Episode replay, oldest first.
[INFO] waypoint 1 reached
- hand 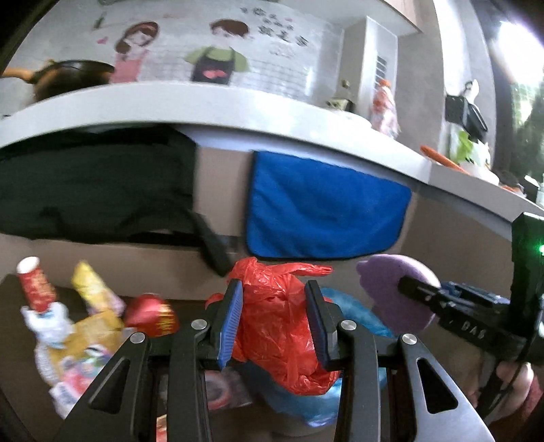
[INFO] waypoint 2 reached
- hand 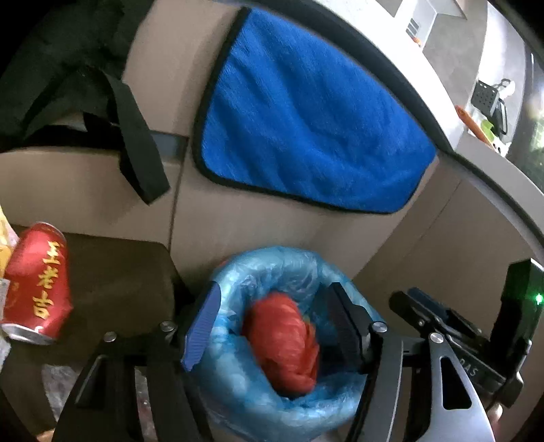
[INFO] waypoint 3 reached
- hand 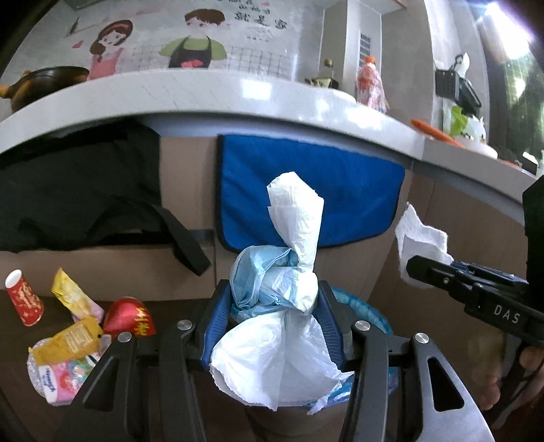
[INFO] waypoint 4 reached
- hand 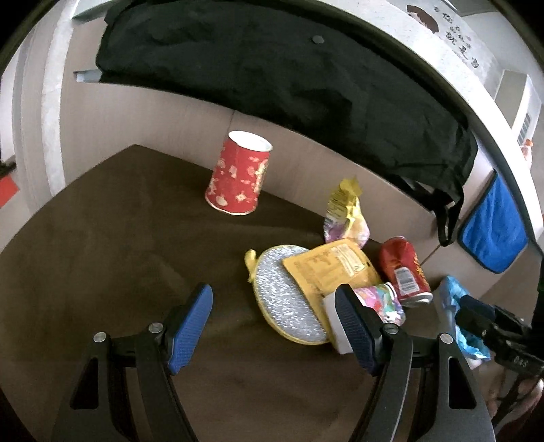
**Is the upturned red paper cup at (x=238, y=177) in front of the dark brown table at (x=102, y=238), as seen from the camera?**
nope

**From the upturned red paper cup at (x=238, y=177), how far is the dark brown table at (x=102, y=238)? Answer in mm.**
about 153 mm

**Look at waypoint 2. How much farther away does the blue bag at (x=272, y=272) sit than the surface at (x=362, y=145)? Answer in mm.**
about 53 mm

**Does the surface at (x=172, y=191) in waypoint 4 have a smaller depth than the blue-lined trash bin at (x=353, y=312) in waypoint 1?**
yep

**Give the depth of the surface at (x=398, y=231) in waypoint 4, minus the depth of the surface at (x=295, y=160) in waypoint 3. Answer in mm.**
51 mm

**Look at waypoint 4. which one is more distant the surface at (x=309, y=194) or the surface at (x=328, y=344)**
the surface at (x=309, y=194)

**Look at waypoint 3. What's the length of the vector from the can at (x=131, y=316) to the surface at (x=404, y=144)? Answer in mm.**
about 519 mm

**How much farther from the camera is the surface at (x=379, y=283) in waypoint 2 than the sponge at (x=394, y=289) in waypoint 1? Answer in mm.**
229 mm

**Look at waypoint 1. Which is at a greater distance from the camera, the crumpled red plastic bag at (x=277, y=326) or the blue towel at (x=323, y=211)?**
the blue towel

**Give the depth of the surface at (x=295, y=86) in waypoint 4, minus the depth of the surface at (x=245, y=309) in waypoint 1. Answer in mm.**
83 mm

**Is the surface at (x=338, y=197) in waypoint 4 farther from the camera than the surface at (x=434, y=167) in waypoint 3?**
nope

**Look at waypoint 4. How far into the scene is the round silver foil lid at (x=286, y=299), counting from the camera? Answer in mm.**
about 165 mm

